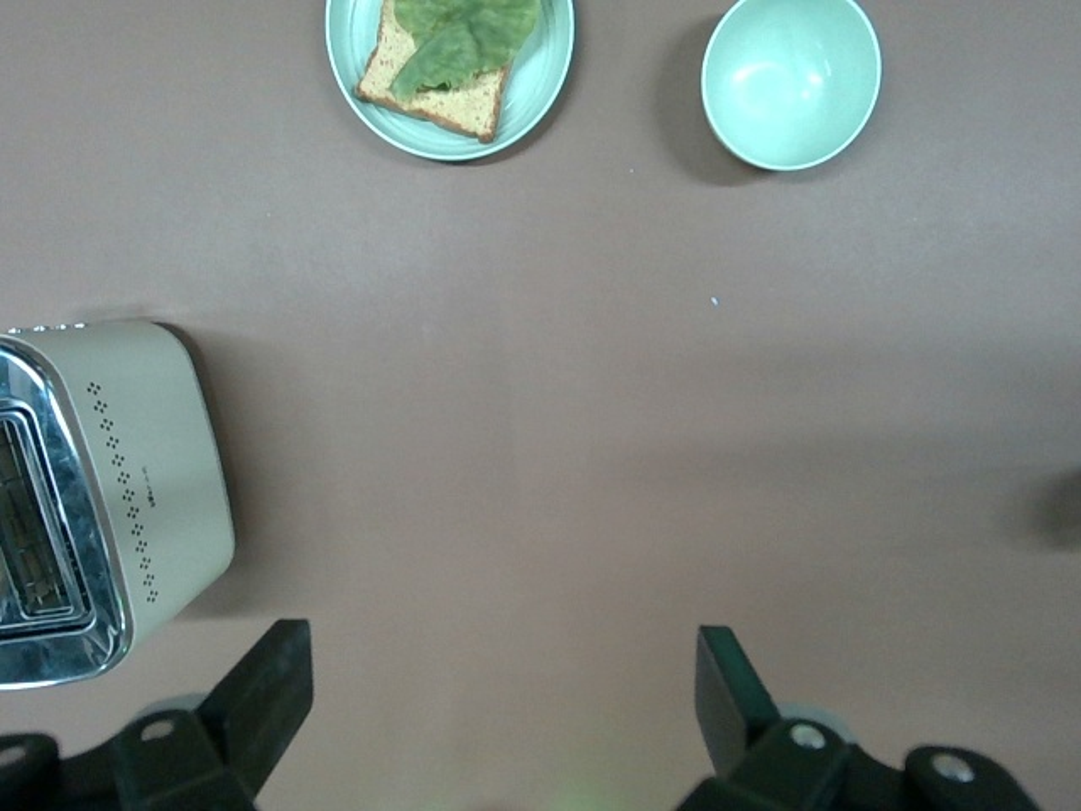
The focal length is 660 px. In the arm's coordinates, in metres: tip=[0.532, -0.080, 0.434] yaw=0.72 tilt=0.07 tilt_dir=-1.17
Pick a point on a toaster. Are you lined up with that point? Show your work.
Toaster: pixel (114, 502)
Going straight down, the gripper lands at: (545, 407)
Error right in the image ≈ -0.301 m
Error up in the image ≈ -0.042 m
Image right, in the arm's axes = (cos(yaw), sin(yaw)) = (cos(0.72), sin(0.72)) = (0.752, 0.659)
Image up, in the arm's axes = (-sin(yaw), cos(yaw)) = (-0.659, 0.752)
Move = error right · image right + error up · image up = -0.301 · (0.752, 0.659) + (-0.042) · (-0.659, 0.752) = (-0.199, -0.230) m
Target = tip + move = (0.532, -0.080) + (-0.199, -0.230) = (0.333, -0.310) m
Length of the move = √((-0.199)² + (-0.230)²) = 0.304 m
Lined up (within 0.02 m)? 0.304 ≥ 0.02, so no
